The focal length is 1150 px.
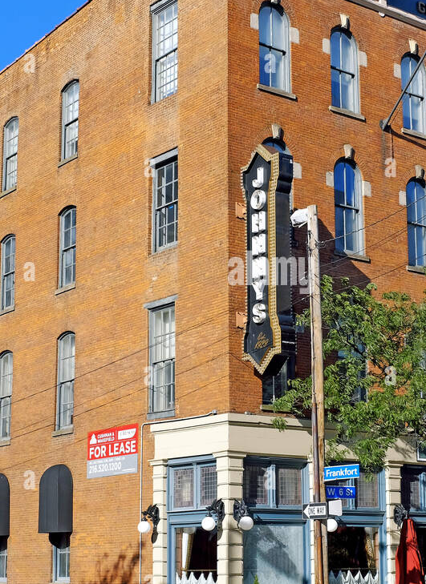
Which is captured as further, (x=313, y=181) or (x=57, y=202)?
(x=57, y=202)

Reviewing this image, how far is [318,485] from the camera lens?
23.0 metres

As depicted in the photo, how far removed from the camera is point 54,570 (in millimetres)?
32525

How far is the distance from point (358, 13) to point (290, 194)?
7.79 meters

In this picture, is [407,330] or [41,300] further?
[41,300]

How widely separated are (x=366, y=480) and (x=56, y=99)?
15632 millimetres

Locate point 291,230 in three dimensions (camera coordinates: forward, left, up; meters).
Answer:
(26.81, -1.83, 1.44)

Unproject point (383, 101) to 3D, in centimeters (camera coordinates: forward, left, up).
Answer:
(3173, -470, 527)

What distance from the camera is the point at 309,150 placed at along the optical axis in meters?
29.5

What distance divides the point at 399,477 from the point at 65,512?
927cm

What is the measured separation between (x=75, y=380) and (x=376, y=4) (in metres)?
13.5

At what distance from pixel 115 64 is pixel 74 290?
6.55 meters

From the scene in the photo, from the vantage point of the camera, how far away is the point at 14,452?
35.7 metres

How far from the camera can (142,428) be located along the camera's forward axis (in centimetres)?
2909

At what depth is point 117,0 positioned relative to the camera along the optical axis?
33348 mm

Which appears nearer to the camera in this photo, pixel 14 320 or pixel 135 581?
pixel 135 581

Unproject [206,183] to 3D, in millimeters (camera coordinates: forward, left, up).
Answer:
(28089, 152, 2649)

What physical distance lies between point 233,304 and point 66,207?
9.60 meters

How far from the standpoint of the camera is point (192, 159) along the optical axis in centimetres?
2884

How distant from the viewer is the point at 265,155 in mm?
26698

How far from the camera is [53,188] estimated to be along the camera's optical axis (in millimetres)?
35471
